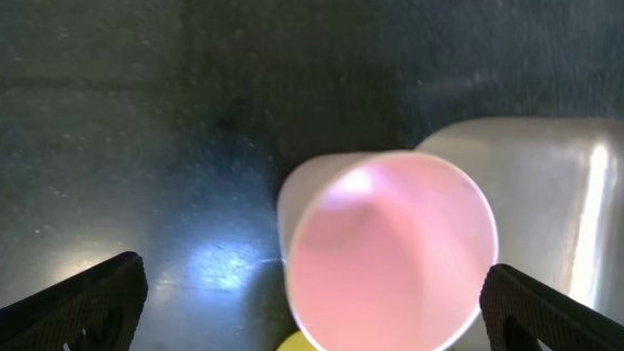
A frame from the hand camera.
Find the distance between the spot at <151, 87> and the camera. I'd say 17.2 centimeters.
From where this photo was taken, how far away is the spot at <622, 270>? Maybe 27.7 centimeters.
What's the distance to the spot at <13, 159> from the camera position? The depth is 15.9 centimeters.
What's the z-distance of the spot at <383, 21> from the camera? Close to 20.1 centimeters.
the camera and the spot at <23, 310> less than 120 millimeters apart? yes
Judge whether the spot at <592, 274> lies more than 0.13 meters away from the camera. yes
